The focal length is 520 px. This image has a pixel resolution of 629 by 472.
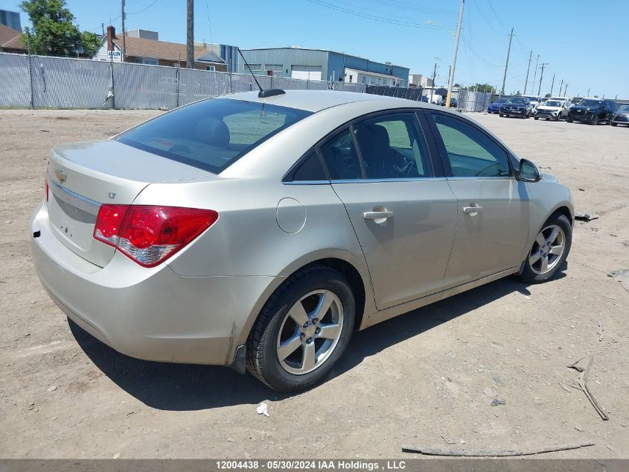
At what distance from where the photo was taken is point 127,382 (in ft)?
10.2

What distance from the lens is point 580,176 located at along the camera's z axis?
12.3 meters

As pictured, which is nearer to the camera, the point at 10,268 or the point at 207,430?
the point at 207,430

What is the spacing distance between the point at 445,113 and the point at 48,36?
2069 inches

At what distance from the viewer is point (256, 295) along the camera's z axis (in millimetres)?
2689

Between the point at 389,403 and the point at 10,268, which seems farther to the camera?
the point at 10,268

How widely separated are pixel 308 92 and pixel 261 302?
184 cm

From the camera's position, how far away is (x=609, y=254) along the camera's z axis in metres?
6.47

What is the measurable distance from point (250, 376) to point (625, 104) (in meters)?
49.3

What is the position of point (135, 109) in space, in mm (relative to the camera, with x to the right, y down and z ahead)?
(-8379, -5935, 24547)

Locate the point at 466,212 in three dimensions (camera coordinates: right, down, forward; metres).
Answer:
(1.12, -0.18, 3.86)

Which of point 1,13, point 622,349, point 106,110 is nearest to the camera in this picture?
point 622,349

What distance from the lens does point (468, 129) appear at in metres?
4.28

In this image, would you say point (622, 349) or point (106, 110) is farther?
point (106, 110)

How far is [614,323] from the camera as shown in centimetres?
450

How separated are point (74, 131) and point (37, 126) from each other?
4.50 feet

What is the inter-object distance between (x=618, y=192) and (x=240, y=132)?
32.3 feet

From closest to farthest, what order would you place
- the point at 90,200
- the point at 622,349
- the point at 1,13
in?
the point at 90,200 < the point at 622,349 < the point at 1,13

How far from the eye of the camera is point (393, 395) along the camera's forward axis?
10.5 feet

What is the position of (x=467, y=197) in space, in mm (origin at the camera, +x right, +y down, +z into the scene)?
(1141, -288, 3895)

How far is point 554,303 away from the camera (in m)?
4.84

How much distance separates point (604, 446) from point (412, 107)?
2.45 metres

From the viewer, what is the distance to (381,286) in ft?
11.2
